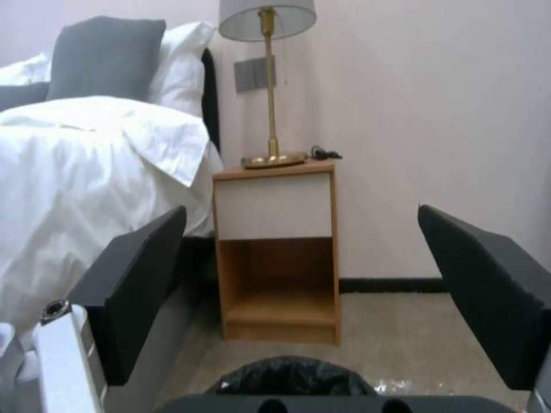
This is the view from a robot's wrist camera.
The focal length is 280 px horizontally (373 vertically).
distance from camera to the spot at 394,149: 1.08 metres
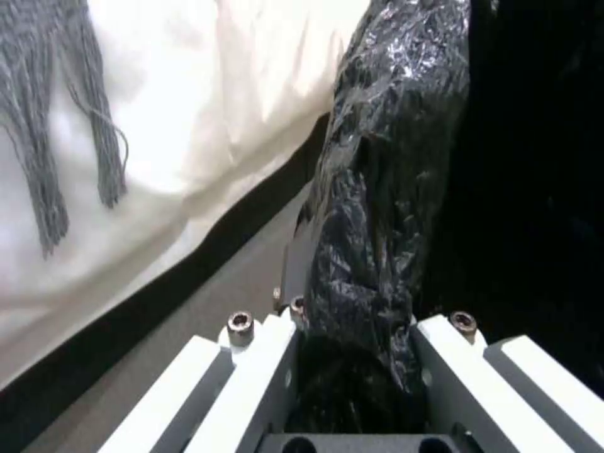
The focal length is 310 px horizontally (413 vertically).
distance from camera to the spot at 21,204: 0.19 metres
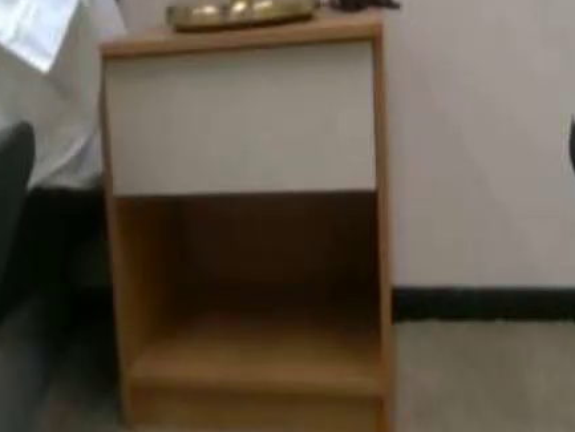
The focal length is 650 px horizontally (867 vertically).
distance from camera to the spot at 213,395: 0.97 metres
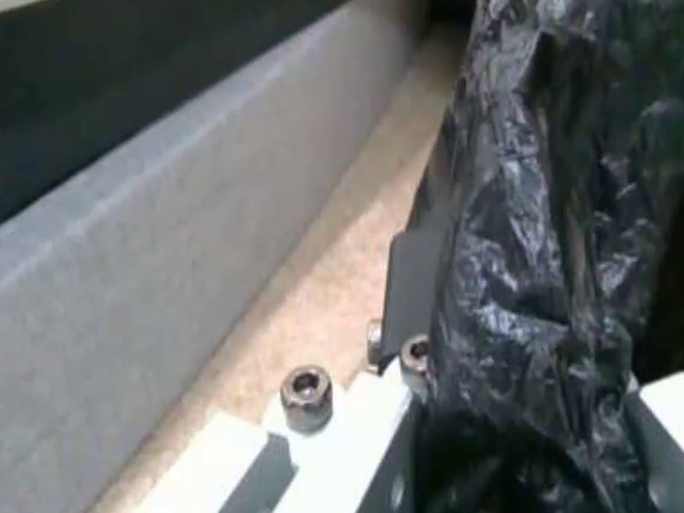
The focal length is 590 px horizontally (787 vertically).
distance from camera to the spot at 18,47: 0.40 metres
